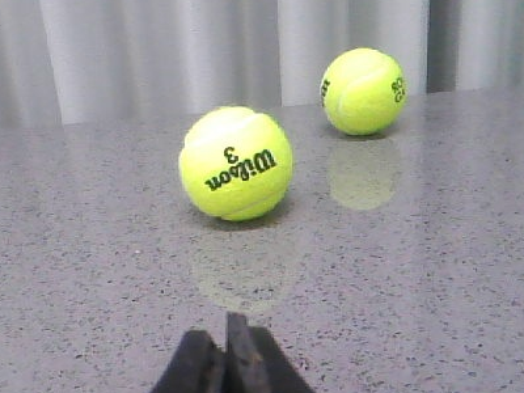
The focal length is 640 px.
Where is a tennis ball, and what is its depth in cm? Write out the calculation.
Position in the image: (235, 163)
Edge pixels: (178, 163), (292, 163)
Span in pixels = 292 − 178 = 114 px
Real span ≈ 6.7 cm
Depth = focal length × real span / span in pixels = 640 × 6.7 / 114 = 37.6 cm
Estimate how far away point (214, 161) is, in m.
0.363
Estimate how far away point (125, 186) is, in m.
0.478
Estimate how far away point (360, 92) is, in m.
0.493
